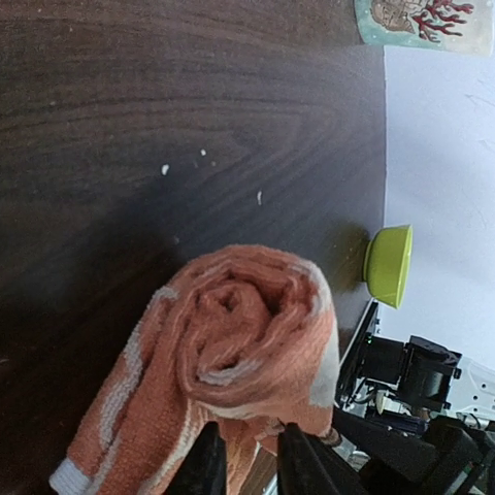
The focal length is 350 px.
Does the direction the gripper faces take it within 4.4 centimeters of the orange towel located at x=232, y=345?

Yes.

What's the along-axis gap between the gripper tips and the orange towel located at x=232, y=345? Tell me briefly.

1.8 centimeters forward.

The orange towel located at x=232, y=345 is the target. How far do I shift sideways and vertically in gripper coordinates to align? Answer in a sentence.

You'd move 0.6 centimeters left and 2.1 centimeters up.

